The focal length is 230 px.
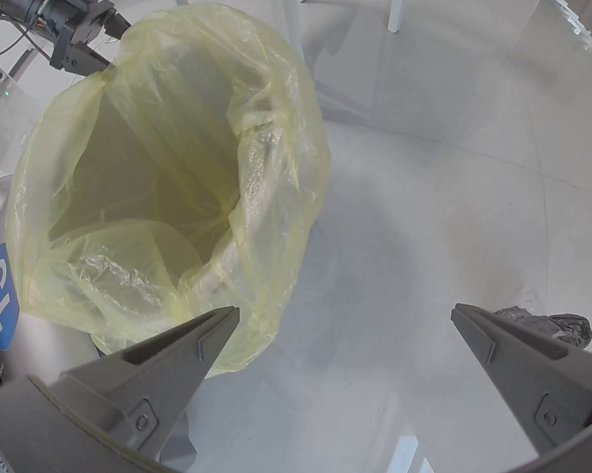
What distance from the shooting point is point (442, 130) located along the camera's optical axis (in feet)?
1.079

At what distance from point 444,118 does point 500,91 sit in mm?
206

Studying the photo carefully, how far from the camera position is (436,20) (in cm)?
39.3

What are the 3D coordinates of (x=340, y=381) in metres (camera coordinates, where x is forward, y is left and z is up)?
(0.301, -0.054, -0.208)

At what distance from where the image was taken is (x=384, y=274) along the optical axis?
1.018ft

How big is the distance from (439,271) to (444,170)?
0.550 feet

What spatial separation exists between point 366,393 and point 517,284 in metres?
0.286

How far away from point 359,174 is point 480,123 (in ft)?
0.915

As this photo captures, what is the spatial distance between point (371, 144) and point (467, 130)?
19.7cm

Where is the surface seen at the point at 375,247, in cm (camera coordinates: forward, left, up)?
(31.9, -11.3, -1.8)

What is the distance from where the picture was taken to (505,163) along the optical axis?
293 millimetres

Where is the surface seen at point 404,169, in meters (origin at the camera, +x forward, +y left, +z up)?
(0.330, -0.172, 0.106)

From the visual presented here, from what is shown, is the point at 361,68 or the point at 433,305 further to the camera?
the point at 361,68

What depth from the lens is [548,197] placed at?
0.261 meters

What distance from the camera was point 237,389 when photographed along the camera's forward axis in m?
0.328

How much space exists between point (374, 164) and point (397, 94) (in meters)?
0.174

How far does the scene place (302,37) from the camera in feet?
1.457

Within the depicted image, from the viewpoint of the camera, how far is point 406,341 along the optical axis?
0.947 ft

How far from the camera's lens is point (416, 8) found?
0.416m

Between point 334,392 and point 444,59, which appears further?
point 444,59

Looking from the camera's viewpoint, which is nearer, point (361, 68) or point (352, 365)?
point (352, 365)
